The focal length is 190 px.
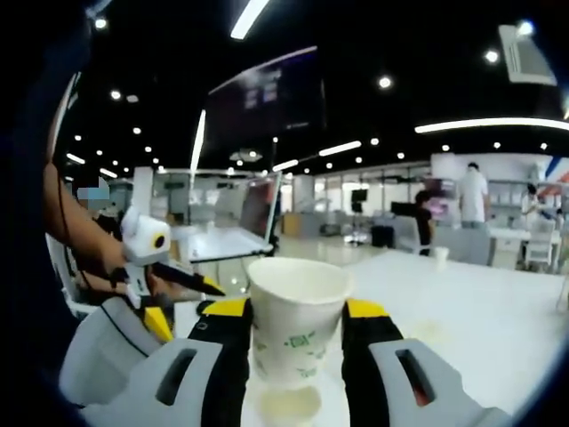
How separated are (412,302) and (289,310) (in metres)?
0.564

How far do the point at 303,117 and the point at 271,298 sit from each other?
555 millimetres

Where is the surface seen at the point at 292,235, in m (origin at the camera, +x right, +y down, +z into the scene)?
(-0.044, 0.567, 5.697)

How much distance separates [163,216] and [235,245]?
6325mm

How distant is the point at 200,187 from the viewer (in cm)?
579.2

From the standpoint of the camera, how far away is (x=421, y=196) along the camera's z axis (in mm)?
2125

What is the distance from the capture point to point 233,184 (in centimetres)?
625.0

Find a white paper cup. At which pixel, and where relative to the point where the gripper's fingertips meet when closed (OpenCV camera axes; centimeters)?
[293,325], offset (-1.1, -0.1, -4.5)

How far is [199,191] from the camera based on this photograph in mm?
5783

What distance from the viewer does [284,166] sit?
6.315 meters

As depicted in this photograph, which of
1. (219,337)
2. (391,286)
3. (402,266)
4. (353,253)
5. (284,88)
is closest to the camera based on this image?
(219,337)

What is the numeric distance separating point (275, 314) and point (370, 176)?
6208 millimetres

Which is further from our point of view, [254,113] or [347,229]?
[347,229]

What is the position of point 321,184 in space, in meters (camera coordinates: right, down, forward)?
(0.942, -1.082, 6.267)

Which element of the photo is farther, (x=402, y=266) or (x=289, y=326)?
(x=402, y=266)

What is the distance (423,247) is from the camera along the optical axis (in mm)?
1778

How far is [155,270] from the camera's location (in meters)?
0.252

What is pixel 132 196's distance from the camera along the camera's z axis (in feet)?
14.648
